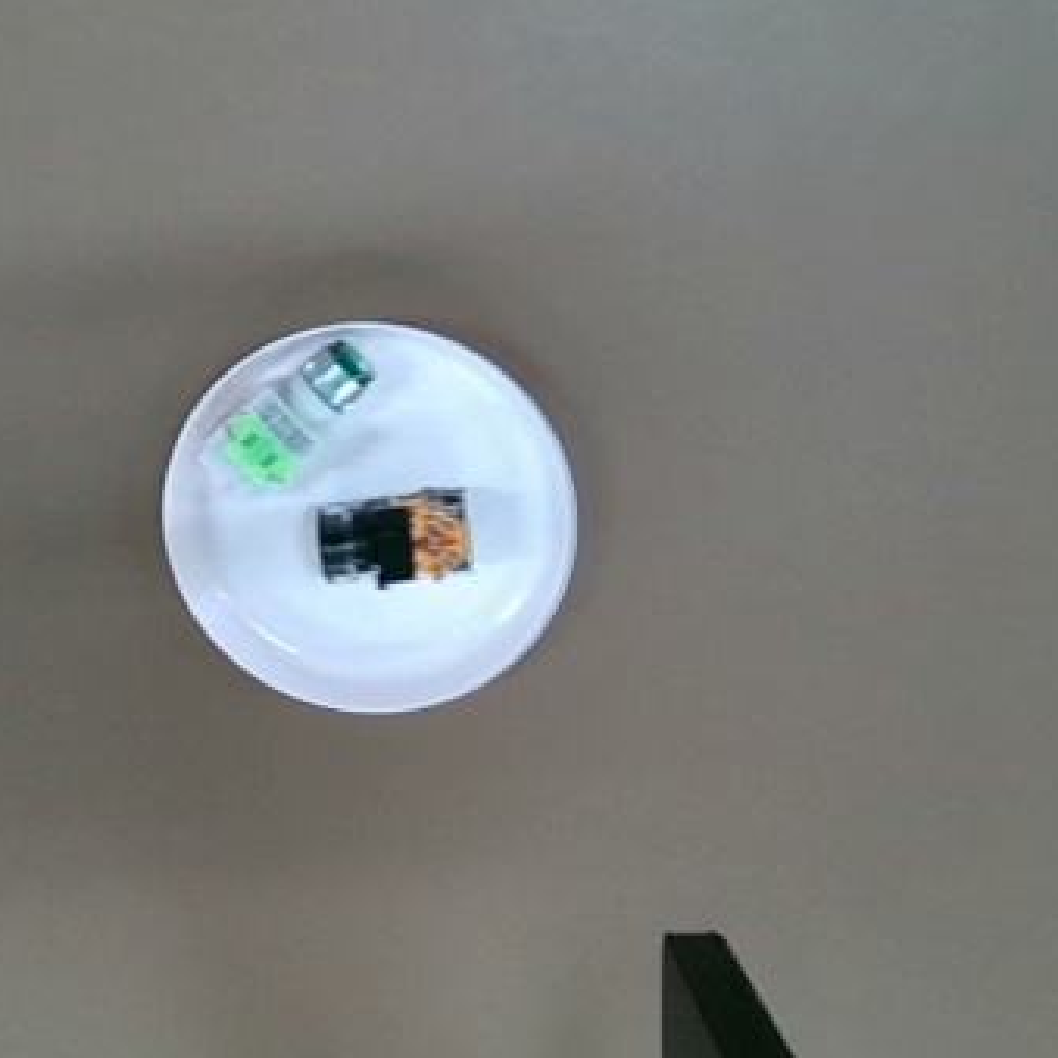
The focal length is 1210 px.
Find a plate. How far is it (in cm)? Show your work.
Location: (444, 422)
Opposite edges: (163, 518), (575, 518)
Apparent size = 575 − 163 = 412 px
Actual size ≈ 18.6 cm
Distance from the camera = focal length × actual size ÷ apparent size = 1210 × 18.6 ÷ 412 = 54.6 cm
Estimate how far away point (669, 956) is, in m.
0.147
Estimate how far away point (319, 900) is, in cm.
62.9
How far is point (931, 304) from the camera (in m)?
0.509
